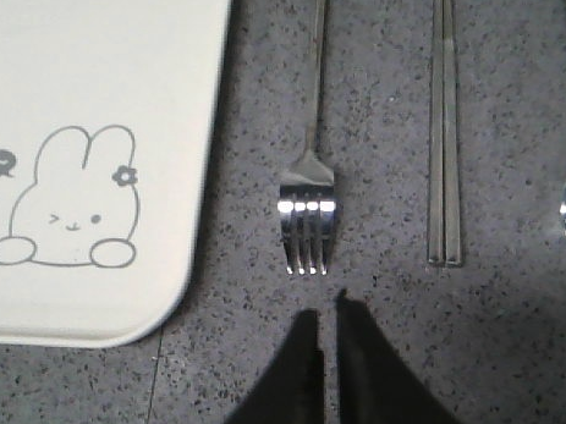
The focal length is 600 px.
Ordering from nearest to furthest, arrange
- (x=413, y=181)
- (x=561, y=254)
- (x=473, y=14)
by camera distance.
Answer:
(x=561, y=254), (x=413, y=181), (x=473, y=14)

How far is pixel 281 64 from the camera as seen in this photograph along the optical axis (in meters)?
0.30

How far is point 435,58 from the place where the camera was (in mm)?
285

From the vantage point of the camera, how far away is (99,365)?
259 mm

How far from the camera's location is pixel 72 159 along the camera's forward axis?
0.967ft

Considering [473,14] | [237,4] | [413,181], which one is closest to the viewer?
[413,181]

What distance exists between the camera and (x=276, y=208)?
272mm

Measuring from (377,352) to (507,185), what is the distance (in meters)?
0.19

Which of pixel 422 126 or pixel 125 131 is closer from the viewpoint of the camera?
pixel 422 126

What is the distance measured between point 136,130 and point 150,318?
0.10 meters

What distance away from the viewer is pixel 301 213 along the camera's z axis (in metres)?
0.26

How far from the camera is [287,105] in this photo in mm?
290

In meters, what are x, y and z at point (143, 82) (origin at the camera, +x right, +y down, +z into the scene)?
(-0.070, -0.065, 0.305)

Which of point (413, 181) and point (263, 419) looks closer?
point (263, 419)

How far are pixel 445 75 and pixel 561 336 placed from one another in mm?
126

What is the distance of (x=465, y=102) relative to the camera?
0.28 meters

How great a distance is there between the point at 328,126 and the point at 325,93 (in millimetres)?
18

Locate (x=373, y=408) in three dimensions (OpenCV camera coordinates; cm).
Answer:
(1.2, 2.5, 7.8)

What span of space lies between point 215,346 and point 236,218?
2.22 inches

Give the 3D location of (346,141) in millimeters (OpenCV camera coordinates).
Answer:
(30, -33, 279)

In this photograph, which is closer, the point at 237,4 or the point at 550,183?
the point at 550,183

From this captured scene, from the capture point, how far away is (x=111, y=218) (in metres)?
0.28
